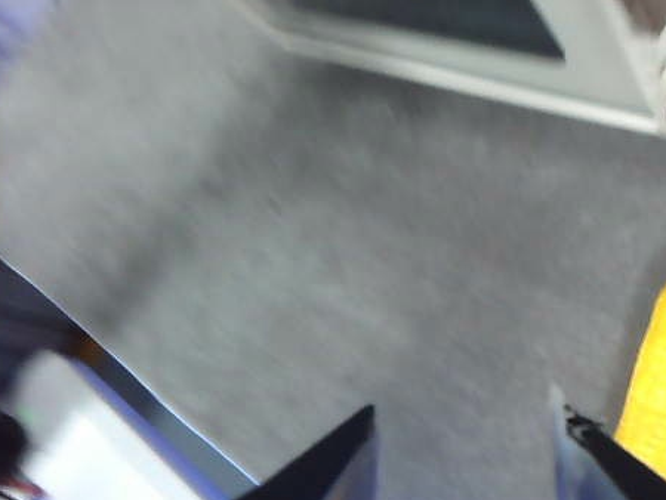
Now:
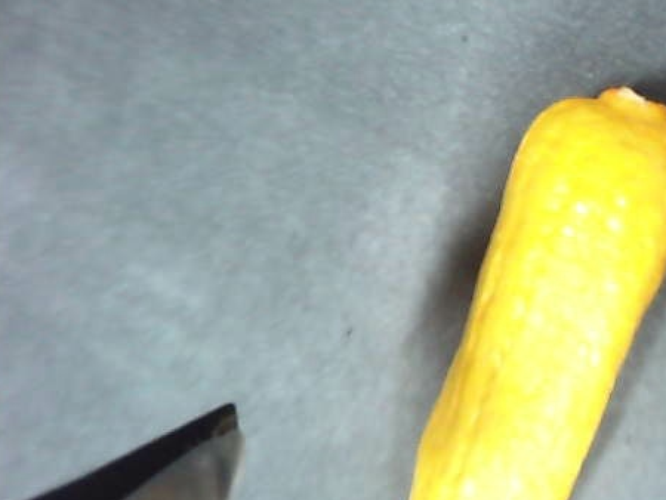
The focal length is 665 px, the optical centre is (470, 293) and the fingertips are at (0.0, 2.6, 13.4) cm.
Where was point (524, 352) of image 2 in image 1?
[657, 392]
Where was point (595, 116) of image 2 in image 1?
out of view
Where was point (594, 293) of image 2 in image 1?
out of view
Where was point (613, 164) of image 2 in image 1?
out of view
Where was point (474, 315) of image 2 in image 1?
[632, 379]
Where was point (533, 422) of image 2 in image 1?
[663, 424]
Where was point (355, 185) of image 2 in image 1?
[574, 331]
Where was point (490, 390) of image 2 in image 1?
[640, 408]
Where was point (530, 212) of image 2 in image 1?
[659, 324]
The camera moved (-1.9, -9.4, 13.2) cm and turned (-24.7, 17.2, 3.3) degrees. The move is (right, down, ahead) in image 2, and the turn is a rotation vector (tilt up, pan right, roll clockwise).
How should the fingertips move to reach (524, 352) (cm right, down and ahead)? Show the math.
In image 1: (657, 392)
Lens distortion: small
Without the rotation = (657, 392) rotated by (24.7, -17.2, -3.3) degrees = (449, 94)
Disparity in y = 94 - 352 = -258 px
Pixels from centre = 94 - 293 = -199 px
Depth = (focal length * move down - pixels from centre * move ahead) / disparity = (665 * (-9.4) - (-199) * 13.2) / (-258) = (-6251 - (-2626.8)) / (-258) = -3624.2 / (-258) = 14.0 cm
Right of the camera = (x - centre x) * depth / focal length = (524 - 470) * 14.0 / 665 = 1.1 cm
Down from the camera = (y - centre y) * depth / focal length = (352 - 293) * 14.0 / 665 = 1.2 cm
Offset = (right, down, depth) - fingertips = (1.1, 1.2, 14.0) - (0.0, 2.6, 13.4) = (1.1, -1.4, 0.6) cm
If I closed now, would that point be between the fingertips? maybe
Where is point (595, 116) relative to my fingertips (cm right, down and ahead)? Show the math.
In image 1: out of view, so can't triangulate
Estimated depth ~ 13.6 cm
Right of the camera = (x - centre x) * depth / focal length = (595 - 470) * 13.6 / 665 = 2.6 cm
Down from the camera = (y - centre y) * depth / focal length = (116 - 293) * 13.6 / 665 = -3.6 cm
Offset = (right, down, depth) - fingertips = (2.6, -3.6, 13.6) - (0.0, 2.6, 13.4) = (2.6, -6.2, 0.2) cm
If I closed now, would that point be between the fingertips? no
